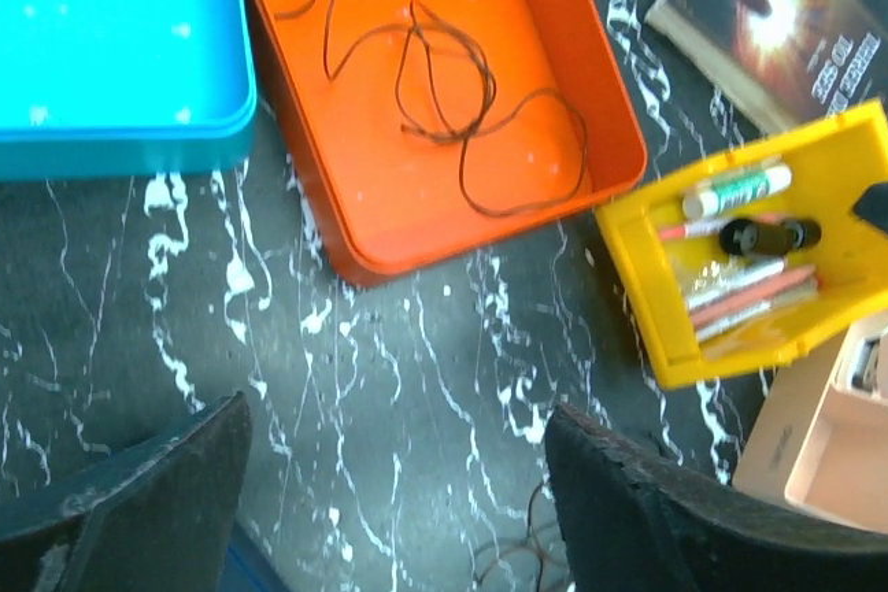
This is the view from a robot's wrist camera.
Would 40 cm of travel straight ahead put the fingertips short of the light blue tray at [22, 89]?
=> No.
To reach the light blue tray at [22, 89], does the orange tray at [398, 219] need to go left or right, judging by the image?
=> Left.
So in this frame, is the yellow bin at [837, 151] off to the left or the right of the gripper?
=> Right.
